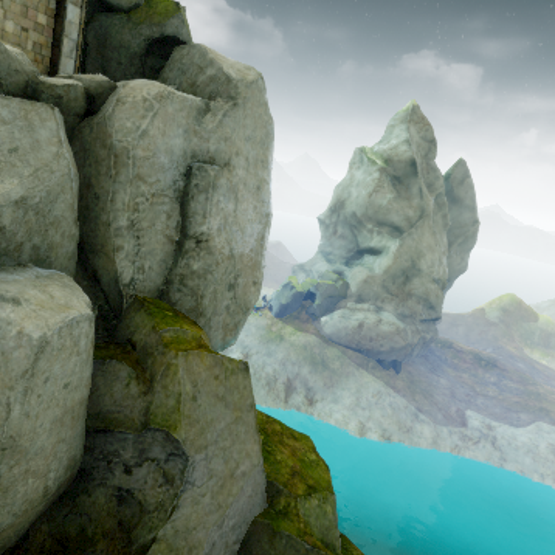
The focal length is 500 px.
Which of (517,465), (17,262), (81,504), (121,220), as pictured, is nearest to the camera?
(17,262)

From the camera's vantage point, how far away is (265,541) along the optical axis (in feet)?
48.4

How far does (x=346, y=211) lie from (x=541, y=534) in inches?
1482

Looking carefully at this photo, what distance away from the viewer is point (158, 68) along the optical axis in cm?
2003

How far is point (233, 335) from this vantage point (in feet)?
62.6

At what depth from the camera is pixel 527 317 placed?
79.3m

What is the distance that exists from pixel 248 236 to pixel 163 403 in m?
7.91

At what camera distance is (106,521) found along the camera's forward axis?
41.9 feet

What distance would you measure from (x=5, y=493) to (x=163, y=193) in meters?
9.32

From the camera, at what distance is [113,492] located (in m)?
13.0

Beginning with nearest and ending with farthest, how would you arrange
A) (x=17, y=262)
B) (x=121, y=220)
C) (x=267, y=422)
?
(x=17, y=262)
(x=121, y=220)
(x=267, y=422)

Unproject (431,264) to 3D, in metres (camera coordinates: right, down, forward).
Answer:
(17.30, -1.64, 60.59)

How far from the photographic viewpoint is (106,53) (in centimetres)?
1903

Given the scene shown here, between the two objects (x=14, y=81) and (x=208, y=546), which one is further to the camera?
(x=208, y=546)

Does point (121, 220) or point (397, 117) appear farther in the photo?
point (397, 117)

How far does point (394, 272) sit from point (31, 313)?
51883 mm

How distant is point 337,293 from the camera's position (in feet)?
189

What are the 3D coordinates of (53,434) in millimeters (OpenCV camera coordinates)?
(-5139, 3590, 10803)

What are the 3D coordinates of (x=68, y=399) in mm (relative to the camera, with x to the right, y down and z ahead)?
(-4936, 2860, 11168)

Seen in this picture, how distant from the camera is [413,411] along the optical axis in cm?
5100

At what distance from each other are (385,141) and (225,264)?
171 ft

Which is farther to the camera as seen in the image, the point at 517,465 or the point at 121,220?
the point at 517,465

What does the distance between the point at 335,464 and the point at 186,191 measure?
34.0 metres
